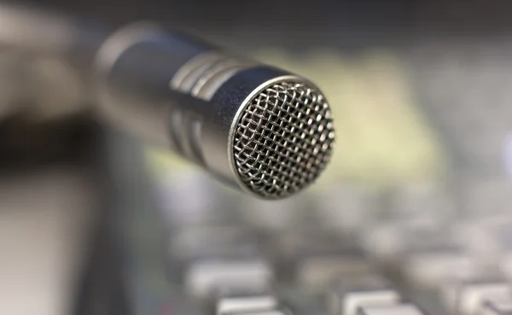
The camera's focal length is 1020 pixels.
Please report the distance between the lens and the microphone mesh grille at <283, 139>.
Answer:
approx. 16.9 centimetres
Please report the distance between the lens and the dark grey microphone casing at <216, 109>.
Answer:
approx. 16.8 centimetres
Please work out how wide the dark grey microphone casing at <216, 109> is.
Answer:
approx. 1.9 centimetres
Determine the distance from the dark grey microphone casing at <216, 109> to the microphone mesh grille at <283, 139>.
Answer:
approx. 1.2 centimetres
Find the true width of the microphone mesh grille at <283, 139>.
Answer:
approx. 2.0 centimetres
